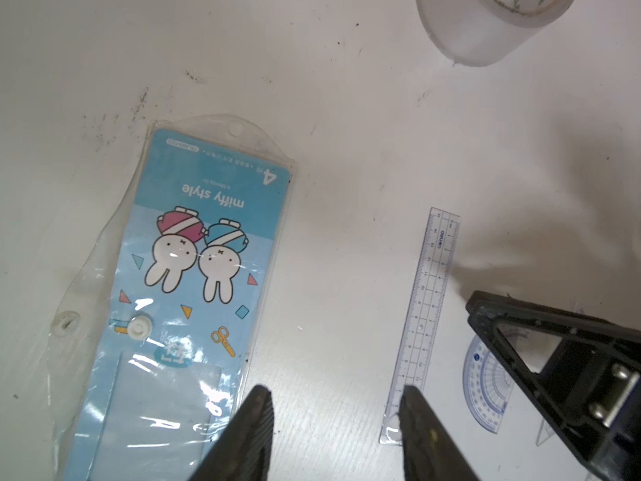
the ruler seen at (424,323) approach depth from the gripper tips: 10.6 cm
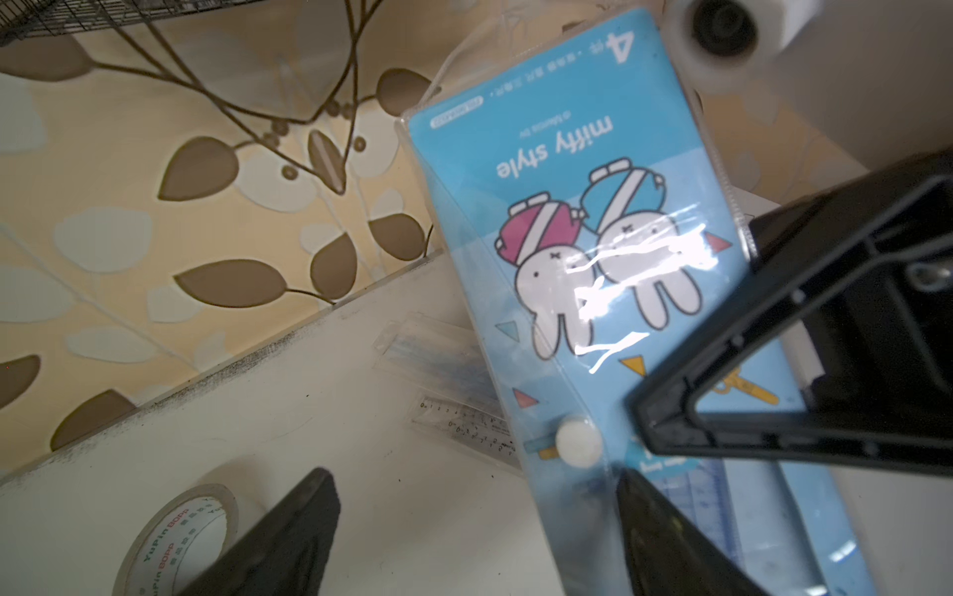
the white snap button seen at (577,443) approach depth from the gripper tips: 0.6 cm
